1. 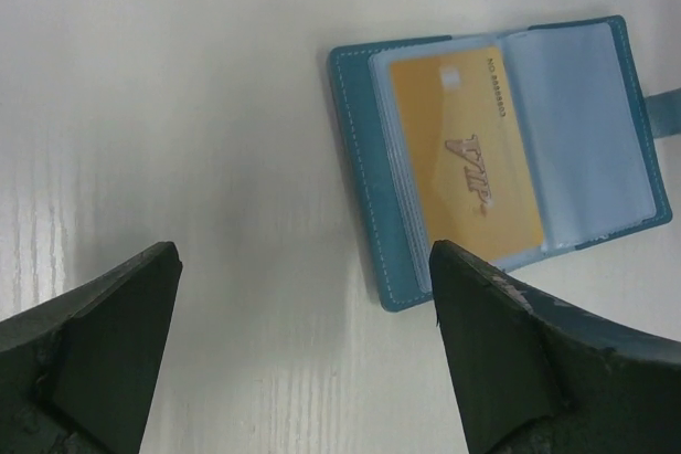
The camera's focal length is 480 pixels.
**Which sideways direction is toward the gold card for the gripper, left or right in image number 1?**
right

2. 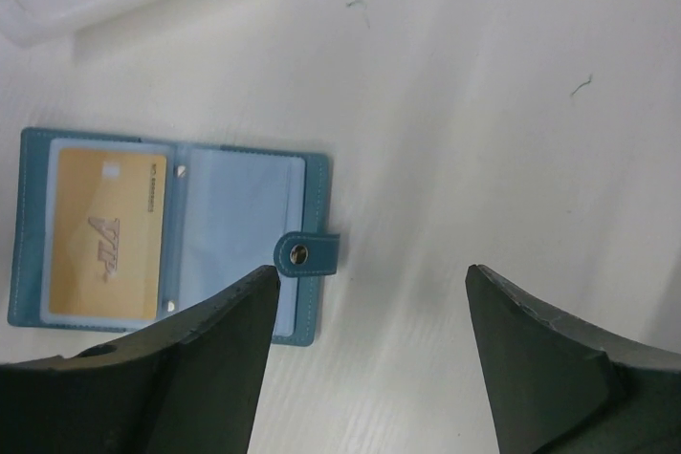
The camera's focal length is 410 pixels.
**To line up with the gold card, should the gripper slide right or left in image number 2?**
left

